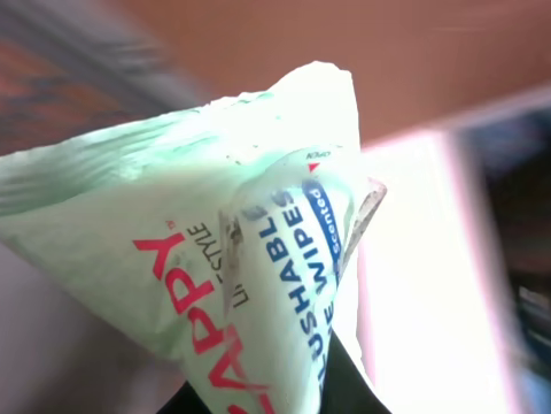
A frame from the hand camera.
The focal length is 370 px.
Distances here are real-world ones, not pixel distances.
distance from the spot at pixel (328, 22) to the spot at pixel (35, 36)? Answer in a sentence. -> The straight-line distance between the spot at pixel (328, 22) and the spot at pixel (35, 36) is 27.4 cm.
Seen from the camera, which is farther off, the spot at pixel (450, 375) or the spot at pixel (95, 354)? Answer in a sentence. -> Of the two, the spot at pixel (450, 375) and the spot at pixel (95, 354), the farther is the spot at pixel (450, 375).
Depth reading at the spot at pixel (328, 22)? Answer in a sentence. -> From where the picture was taken, the spot at pixel (328, 22) is about 36.7 cm away.
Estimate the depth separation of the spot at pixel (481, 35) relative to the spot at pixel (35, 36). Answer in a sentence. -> Measured from the camera, the spot at pixel (481, 35) sits behind the spot at pixel (35, 36) by 6.6 cm.
